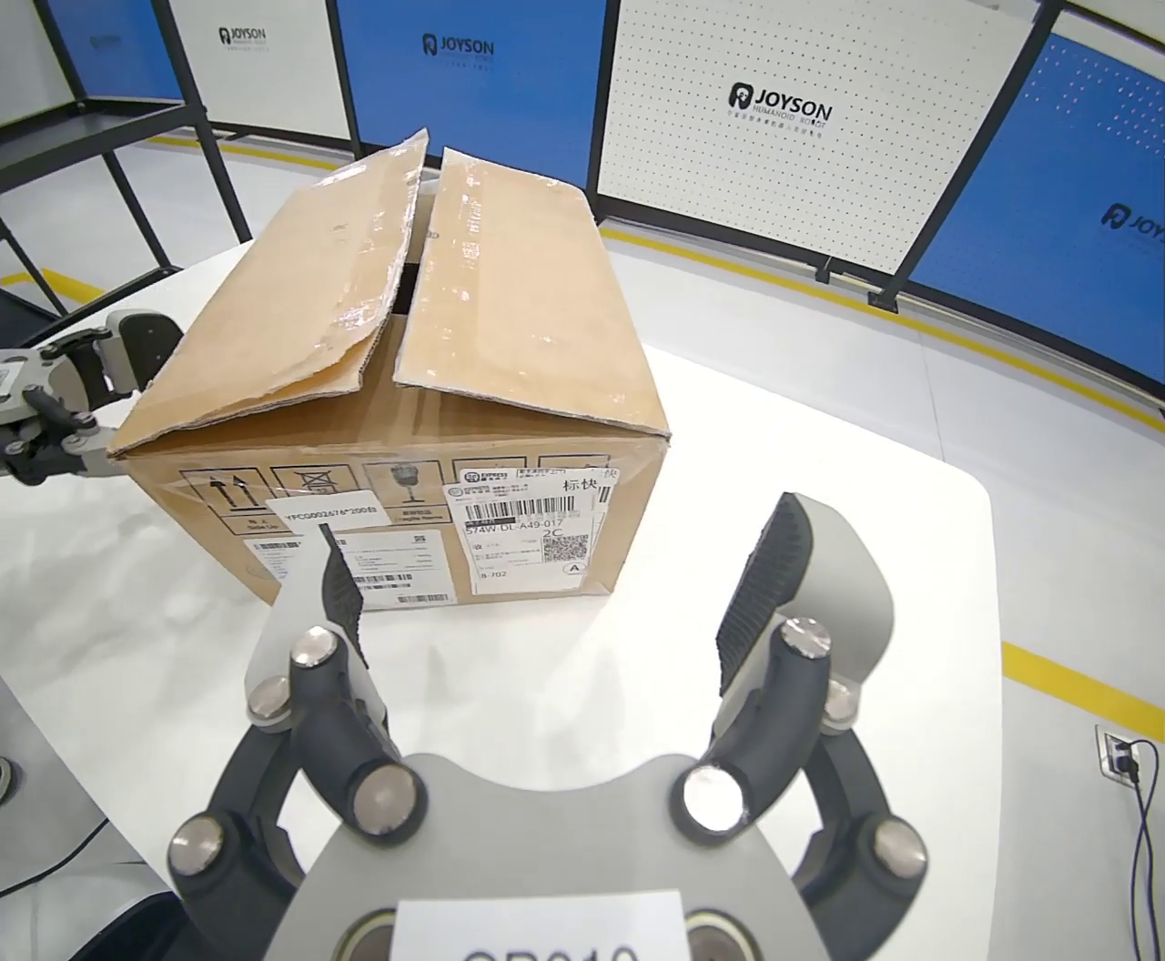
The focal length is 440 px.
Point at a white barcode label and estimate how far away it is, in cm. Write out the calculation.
Location: (528, 525)
Opposite edges: (458, 532), (599, 529)
Span in pixels = sqrt((599 - 458)**2 + (532 - 529)**2) = 141 px
True span ~ 7.9 cm
Depth = focal length * true span / span in pixels = 440 * 7.9 / 141 = 24.7 cm
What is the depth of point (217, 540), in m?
0.228
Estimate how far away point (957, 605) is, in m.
0.344
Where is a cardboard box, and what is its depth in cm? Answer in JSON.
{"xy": [479, 445], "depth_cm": 19.3}
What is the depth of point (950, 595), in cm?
34.9
